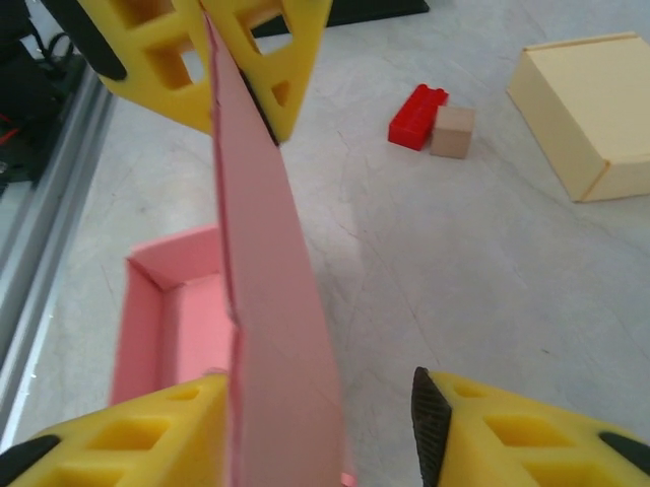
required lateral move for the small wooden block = right
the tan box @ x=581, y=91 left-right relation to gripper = right
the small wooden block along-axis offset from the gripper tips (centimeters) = 26.8
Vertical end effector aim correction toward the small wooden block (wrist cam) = up
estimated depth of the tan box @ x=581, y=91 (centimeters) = 31.7
